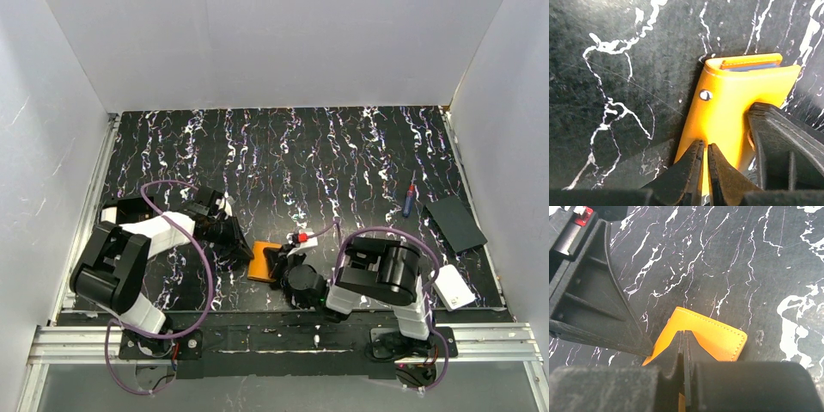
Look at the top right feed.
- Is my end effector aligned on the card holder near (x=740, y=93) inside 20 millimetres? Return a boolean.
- false
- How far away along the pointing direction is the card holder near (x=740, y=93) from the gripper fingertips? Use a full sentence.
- Ignoring sideways offset, the card holder near (x=740, y=93) is ahead of the fingertips along the gripper's axis by 1.6 centimetres.
